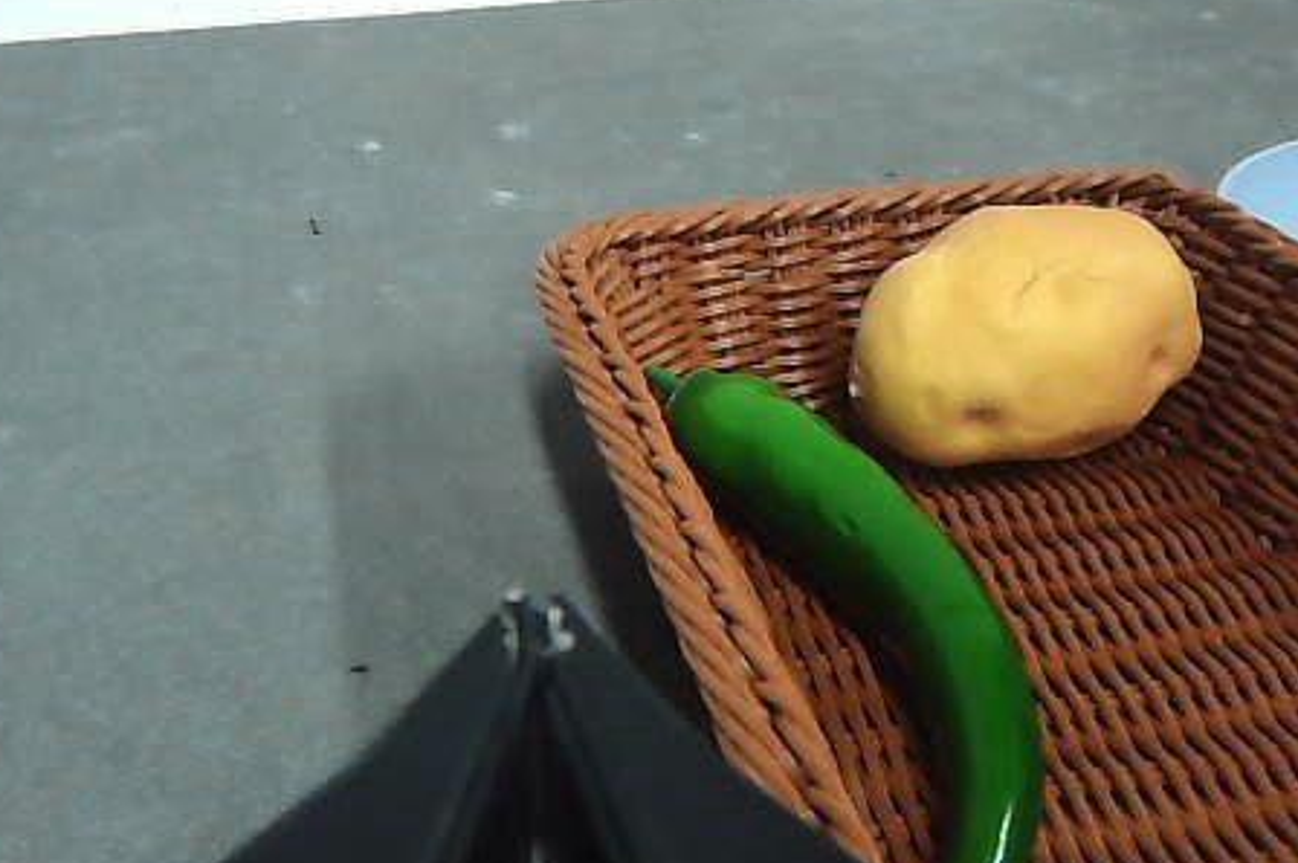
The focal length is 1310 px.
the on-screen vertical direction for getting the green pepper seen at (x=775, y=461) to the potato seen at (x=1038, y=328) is up
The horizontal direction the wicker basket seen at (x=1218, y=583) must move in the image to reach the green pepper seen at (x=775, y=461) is left.
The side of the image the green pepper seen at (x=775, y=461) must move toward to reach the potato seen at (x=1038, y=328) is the right.
